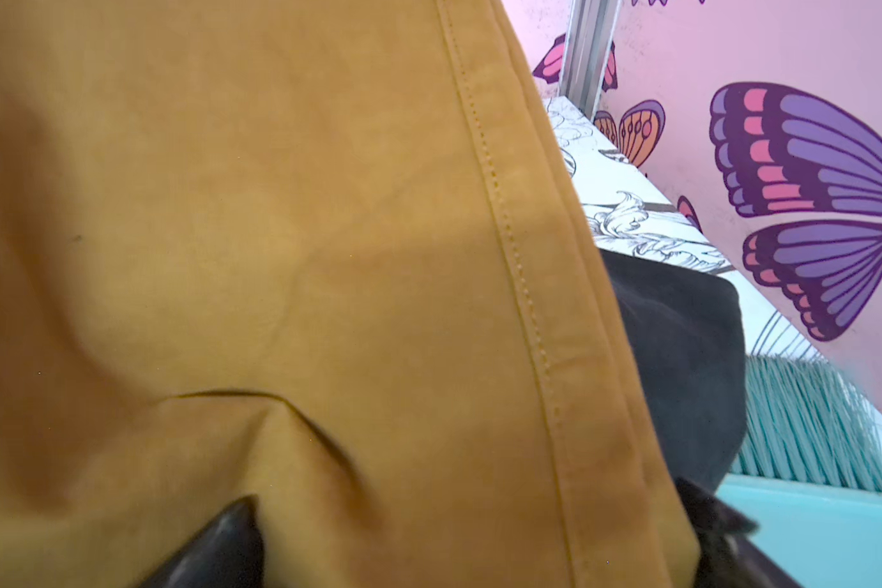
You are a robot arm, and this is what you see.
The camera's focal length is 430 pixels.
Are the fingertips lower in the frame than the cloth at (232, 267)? yes
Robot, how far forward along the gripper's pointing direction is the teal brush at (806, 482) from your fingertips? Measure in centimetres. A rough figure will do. 7 cm
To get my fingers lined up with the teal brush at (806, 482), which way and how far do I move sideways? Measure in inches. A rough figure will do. right by 6 in
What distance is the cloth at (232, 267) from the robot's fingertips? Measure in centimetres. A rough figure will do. 7 cm
